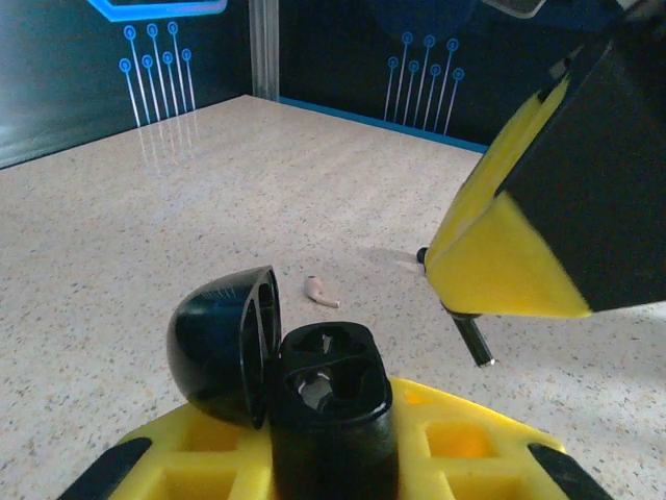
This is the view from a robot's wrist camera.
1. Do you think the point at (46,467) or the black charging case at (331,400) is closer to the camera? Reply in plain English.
In this photo, of the point at (46,467) and the black charging case at (331,400), the one closer to the camera is the black charging case at (331,400).
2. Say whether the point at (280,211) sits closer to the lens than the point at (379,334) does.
No.
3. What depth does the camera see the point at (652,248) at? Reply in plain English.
From the viewpoint of this photo, the point at (652,248) is 3.4 inches away.
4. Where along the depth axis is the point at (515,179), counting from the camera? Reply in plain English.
Along the camera's viewing axis, the point at (515,179) is 3.5 inches out.
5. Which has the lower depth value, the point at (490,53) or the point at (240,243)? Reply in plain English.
Between the point at (490,53) and the point at (240,243), the one more in the foreground is the point at (240,243).
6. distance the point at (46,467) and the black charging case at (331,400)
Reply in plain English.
The estimated distance from the black charging case at (331,400) to the point at (46,467) is 8.7 inches.
